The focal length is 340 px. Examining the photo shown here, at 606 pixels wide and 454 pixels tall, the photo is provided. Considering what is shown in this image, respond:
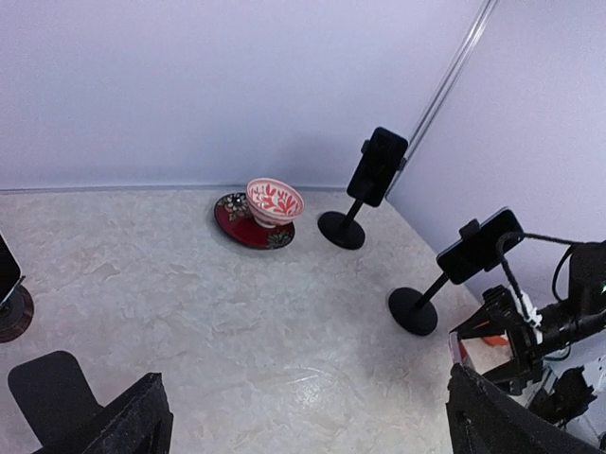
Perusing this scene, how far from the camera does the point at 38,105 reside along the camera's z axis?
398 millimetres

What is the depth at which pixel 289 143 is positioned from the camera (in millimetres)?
744

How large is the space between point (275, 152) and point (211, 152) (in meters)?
0.151

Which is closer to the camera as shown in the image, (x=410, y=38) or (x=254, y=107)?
(x=254, y=107)

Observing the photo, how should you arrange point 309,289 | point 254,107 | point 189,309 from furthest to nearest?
point 254,107 > point 309,289 > point 189,309

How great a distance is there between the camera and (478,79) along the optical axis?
783mm

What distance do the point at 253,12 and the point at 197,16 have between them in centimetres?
9.9

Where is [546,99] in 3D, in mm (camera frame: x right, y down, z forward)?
(605, -319, 638)

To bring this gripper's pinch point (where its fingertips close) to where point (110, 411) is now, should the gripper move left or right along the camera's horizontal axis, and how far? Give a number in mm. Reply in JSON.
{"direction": "left", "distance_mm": 51}

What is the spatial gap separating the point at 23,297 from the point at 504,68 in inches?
43.72

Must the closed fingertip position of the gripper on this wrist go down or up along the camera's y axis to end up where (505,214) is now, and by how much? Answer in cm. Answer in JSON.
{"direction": "up", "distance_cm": 7.1}

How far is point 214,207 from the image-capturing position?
0.603 meters

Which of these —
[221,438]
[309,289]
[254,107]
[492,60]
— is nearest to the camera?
[221,438]

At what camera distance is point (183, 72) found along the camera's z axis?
0.508 m

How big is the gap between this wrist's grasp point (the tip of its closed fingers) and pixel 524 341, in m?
0.325

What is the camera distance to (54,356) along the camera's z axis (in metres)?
0.200

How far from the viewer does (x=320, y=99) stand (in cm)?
70.0

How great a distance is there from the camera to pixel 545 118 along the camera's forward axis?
0.648 m

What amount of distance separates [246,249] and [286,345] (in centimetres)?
19.5

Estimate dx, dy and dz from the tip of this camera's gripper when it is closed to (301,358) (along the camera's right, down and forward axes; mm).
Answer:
(-5, 136, 357)

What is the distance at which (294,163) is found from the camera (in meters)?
0.797

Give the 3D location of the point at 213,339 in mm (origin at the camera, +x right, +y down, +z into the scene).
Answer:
(-121, 149, 420)

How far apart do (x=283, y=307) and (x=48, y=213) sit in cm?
42.5

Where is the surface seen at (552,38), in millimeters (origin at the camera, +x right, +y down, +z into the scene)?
(633, -483, 588)

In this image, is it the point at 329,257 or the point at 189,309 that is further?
the point at 329,257

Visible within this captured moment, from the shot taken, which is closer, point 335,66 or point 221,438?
point 221,438

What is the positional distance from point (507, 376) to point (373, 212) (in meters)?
0.631
